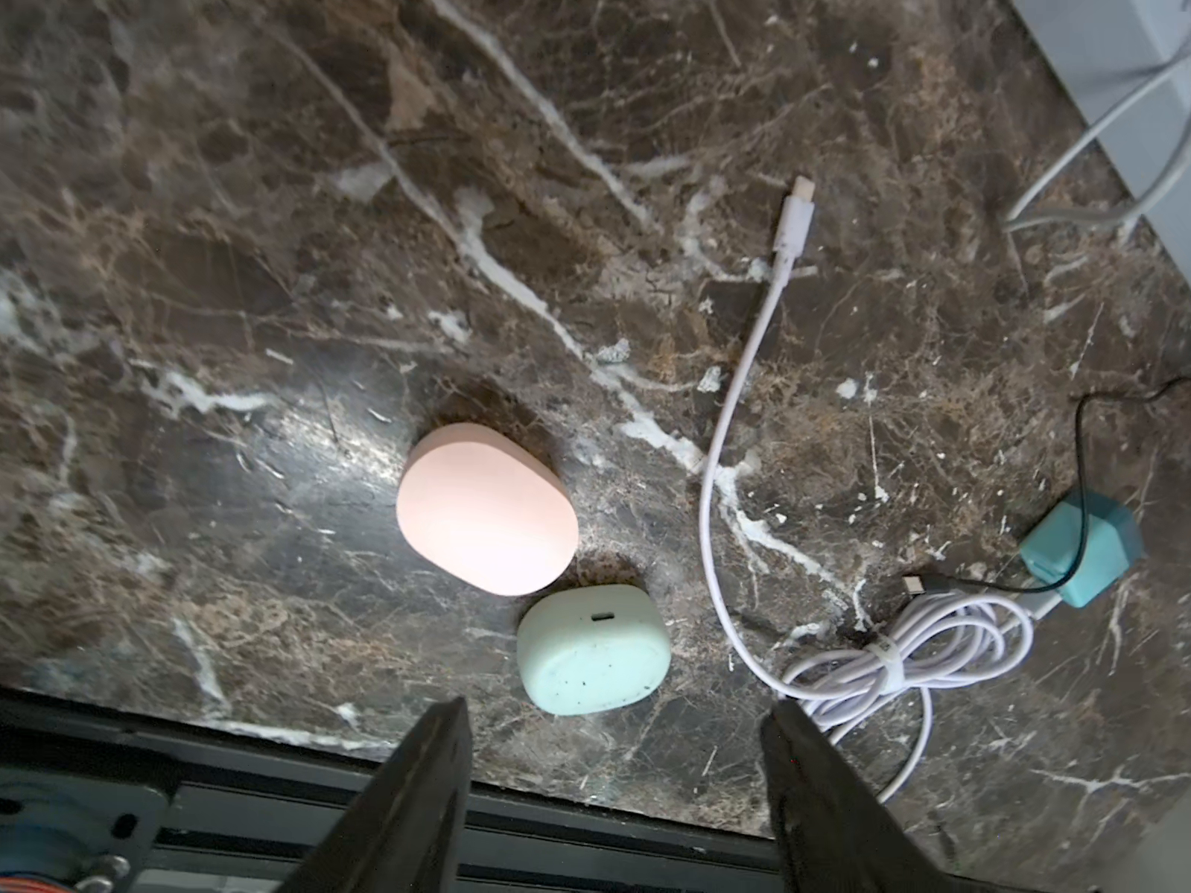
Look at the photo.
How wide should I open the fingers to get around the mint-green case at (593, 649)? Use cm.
5.6

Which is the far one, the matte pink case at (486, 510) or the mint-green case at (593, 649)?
mint-green case

